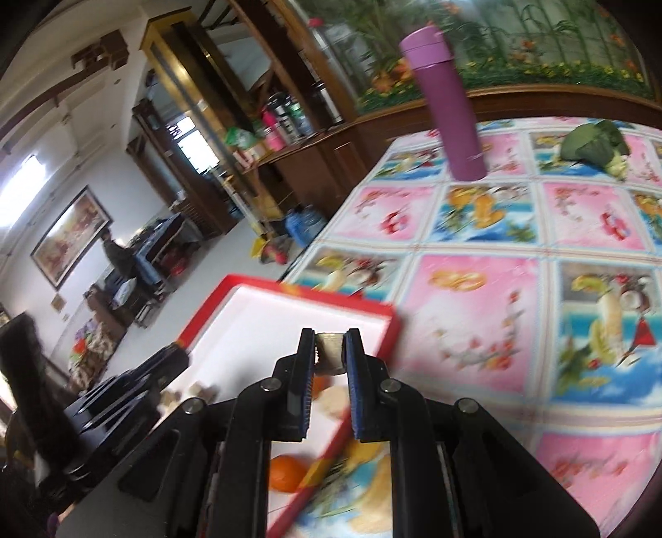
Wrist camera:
If I'm looking through this camera, how far away is the orange at (286, 473)? Answer in a sentence.
=> The orange at (286, 473) sits 5.1 in from the camera.
how far away is the spot at (250, 294) from the camera in this shot
Answer in a sentence.
=> Along the camera's viewing axis, the spot at (250, 294) is 13.3 in out.
Compared with the spot at (293, 110), is the spot at (408, 467) farther from the camera? Answer yes or no.
=> no
I need to know which is nearer the camera, the spot at (420, 178) or the spot at (200, 434). Answer in a sentence.
=> Of the spot at (420, 178) and the spot at (200, 434), the one in front from the camera's view is the spot at (200, 434).
